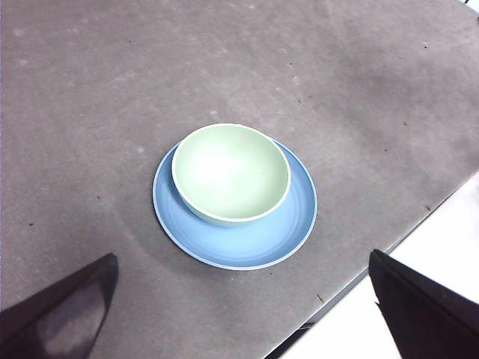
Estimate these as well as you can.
1. Would a 20 cm advance of the TCP along its approach vector fall short of the plate at column 292, row 225? Format: JSON
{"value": true}
2. After going 48 cm forward, am I still short of the bowl at column 230, row 172? Format: JSON
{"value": false}
3. Could you tell me how far to the left or right the bowl at column 230, row 172 is from the fingers in cm? Format: JSON Use signs: + is right.
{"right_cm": -2.0}
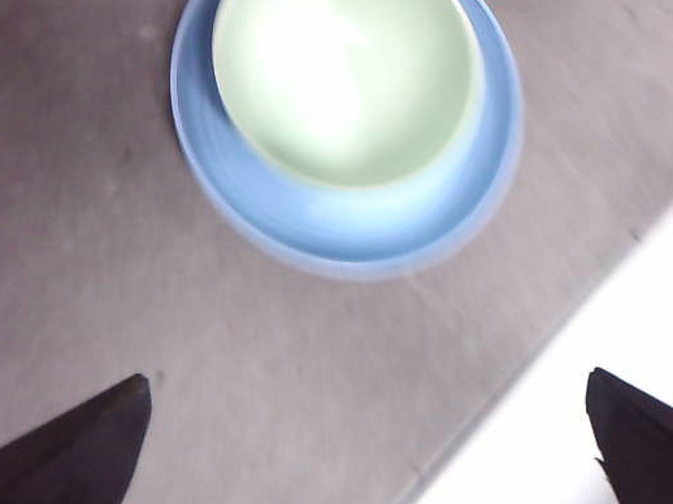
4. Would a 10 cm advance of the TCP along its approach vector fall short of the bowl at column 350, row 57? Format: JSON
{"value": true}
5. Could you tell me how far to the left or right the bowl at column 350, row 57 is from the fingers in cm? Format: JSON Use signs: + is right.
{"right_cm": -1.4}
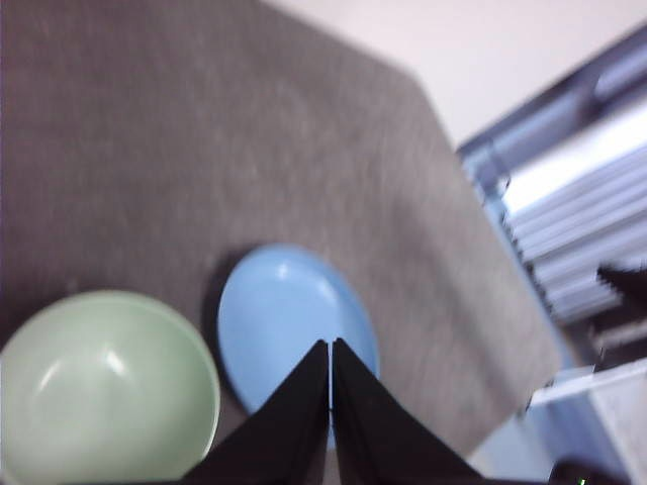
6. Would a 10 cm advance of the TCP along its approach vector fall short of the bowl at column 106, row 386? Format: JSON
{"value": true}
7. Could you tell me how far to the left or right the bowl at column 106, row 386 is from the fingers in cm? Format: JSON Positive means right.
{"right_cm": -16.1}
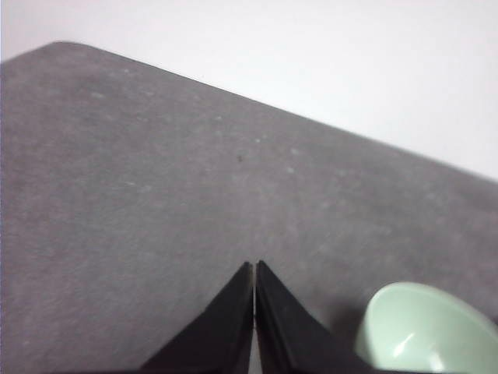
8. Would a 10 cm advance of the TCP along its approach vector fall short of the green bowl at column 428, row 330? Format: JSON
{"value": true}
9. Could you tell me how far to the left or right the green bowl at column 428, row 330 is from the fingers in cm? Format: JSON Count right as positive.
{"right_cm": 13.9}
